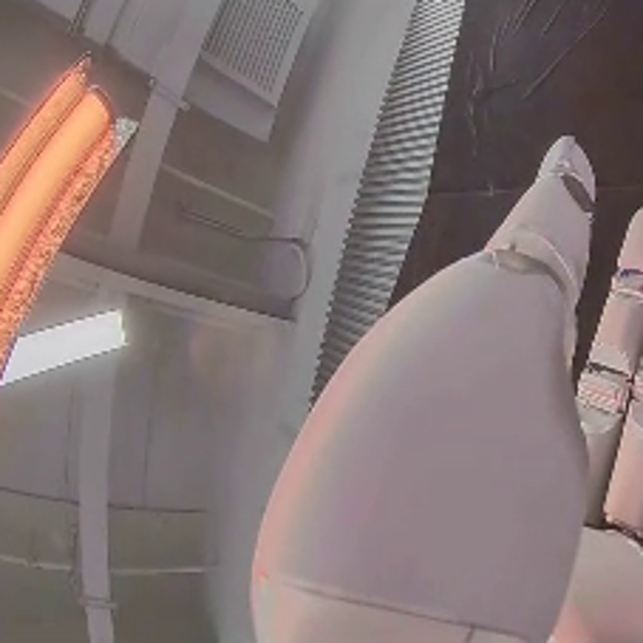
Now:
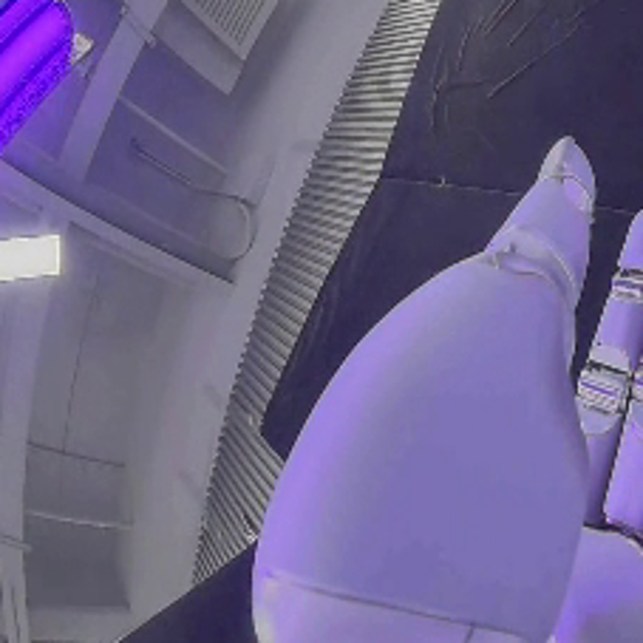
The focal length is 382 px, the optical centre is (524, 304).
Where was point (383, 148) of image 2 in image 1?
[428, 165]
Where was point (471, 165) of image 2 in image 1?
[521, 167]
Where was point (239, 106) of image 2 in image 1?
[279, 150]
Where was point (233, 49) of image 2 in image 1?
[264, 97]
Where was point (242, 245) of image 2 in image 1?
[299, 283]
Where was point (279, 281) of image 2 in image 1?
[340, 313]
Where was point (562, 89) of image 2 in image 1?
[602, 73]
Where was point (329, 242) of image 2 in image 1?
[387, 265]
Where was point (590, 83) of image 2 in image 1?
[630, 62]
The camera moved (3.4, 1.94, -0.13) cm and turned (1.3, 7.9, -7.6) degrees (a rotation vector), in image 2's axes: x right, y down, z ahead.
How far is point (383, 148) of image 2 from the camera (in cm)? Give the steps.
Match in image 1: (428, 165)
Lens distortion: too large to triangulate
Estimated depth ≈ 118.0 cm
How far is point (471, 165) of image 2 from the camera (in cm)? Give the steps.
Match in image 1: (521, 167)
Lens distortion: too large to triangulate
Estimated depth ≈ 97.7 cm
